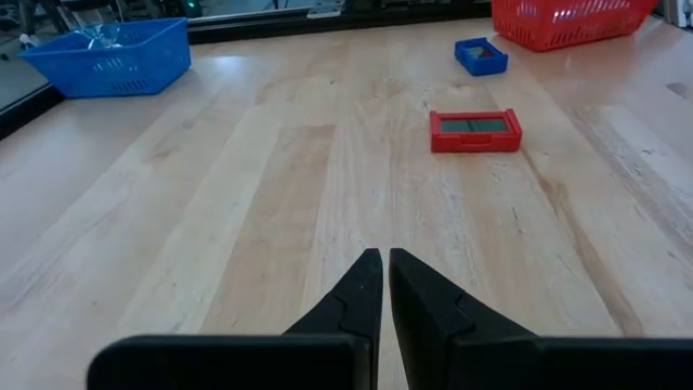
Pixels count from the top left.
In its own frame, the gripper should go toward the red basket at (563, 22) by 0.205 m right and 0.104 m up.
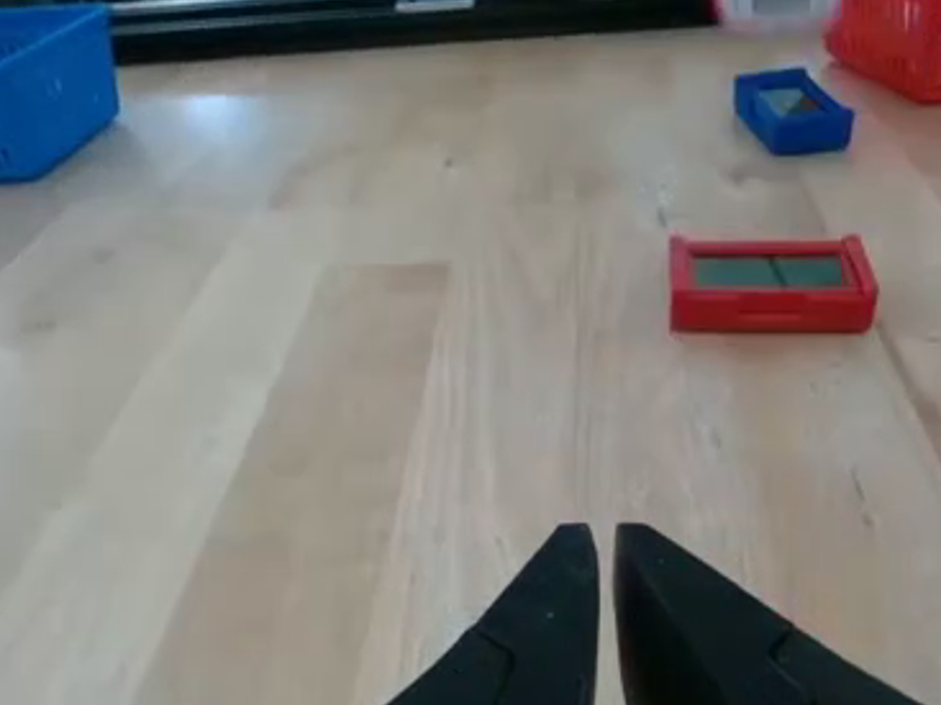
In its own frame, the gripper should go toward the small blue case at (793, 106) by 0.113 m right and 0.055 m up.
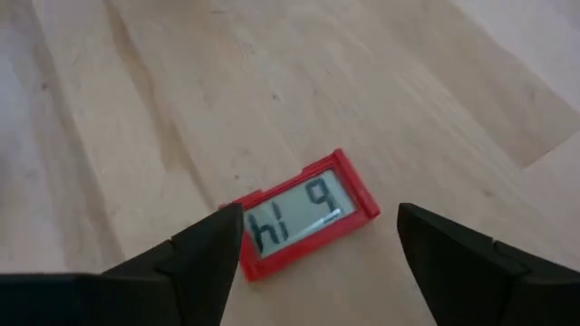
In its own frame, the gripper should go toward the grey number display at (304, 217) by 0.005 m left and 0.011 m down.
